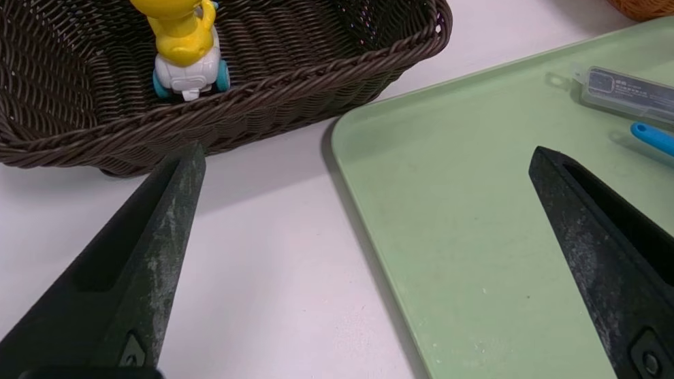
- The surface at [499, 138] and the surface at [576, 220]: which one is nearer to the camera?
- The surface at [576, 220].
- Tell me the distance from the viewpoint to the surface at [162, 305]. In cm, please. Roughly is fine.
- Approximately 9 centimetres.
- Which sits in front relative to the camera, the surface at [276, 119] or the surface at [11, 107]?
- The surface at [11, 107].
